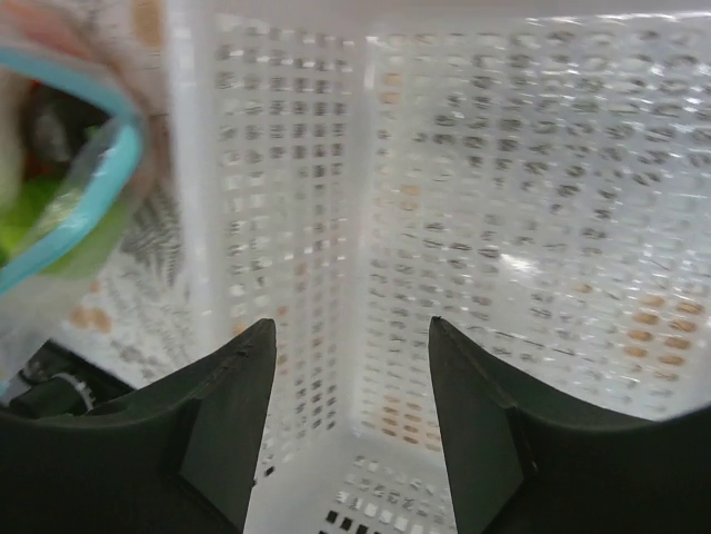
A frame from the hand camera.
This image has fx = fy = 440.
From the viewpoint of this photo, pixel x=334, y=418 is 30.8 centimeters away.
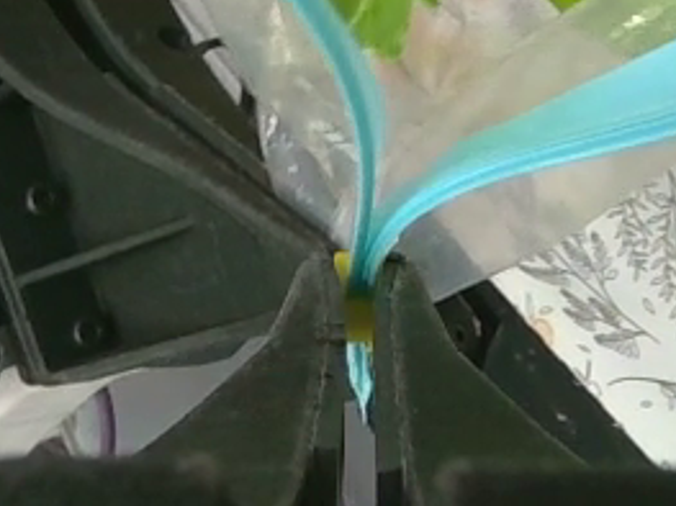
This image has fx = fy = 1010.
From the viewpoint of this photo, pixel x=523, y=139 is 13.3 centimeters away.
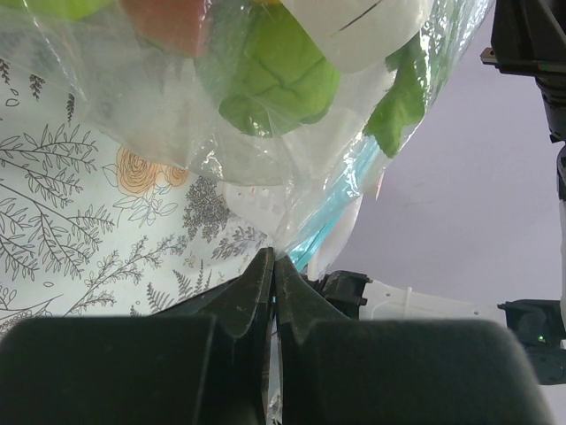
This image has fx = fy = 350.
From the viewpoint of this photo, pixel x=259, y=296 is 9.3 centimeters away.
